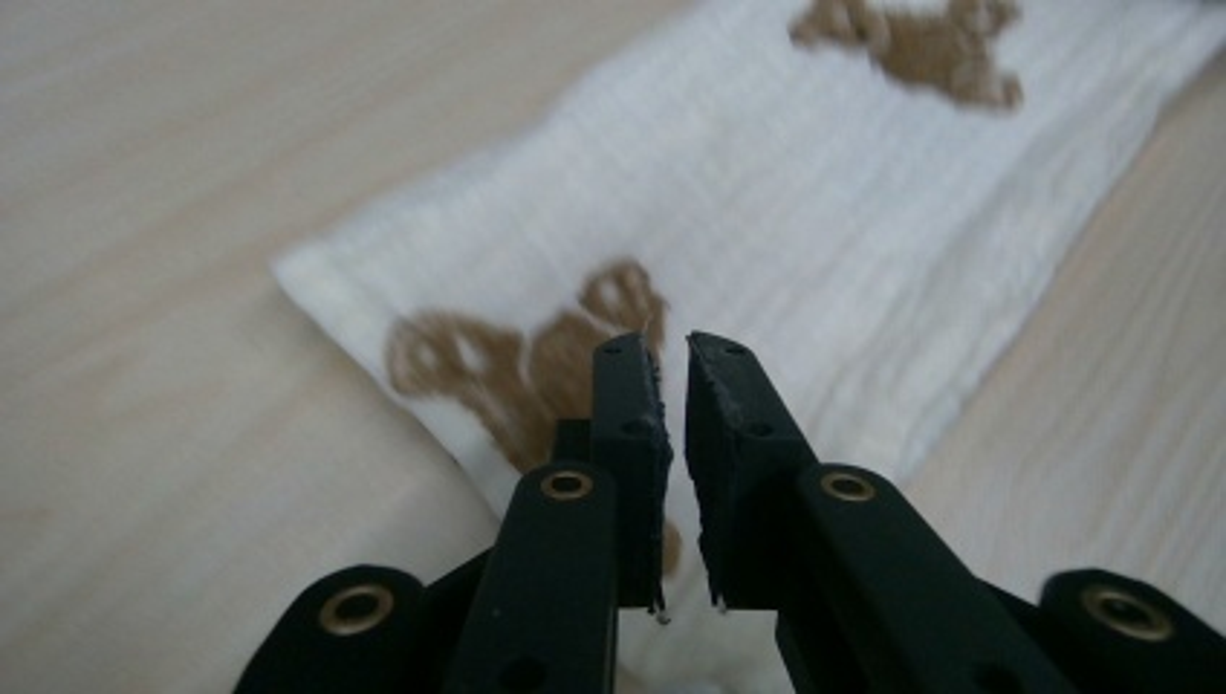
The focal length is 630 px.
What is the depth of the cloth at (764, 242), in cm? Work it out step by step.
Real size ≈ 22.6 cm
Opposite edges: (279, 278), (1084, 220)
Size in the image = sqrt((1084 - 279)^2 + (278 - 220)^2) = 807 px
Depth = focal length * real size / size in the image = 630 * 22.6 / 807 = 17.6 cm
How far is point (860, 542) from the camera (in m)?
0.062
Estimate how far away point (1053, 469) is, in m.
0.148
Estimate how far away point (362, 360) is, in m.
0.152
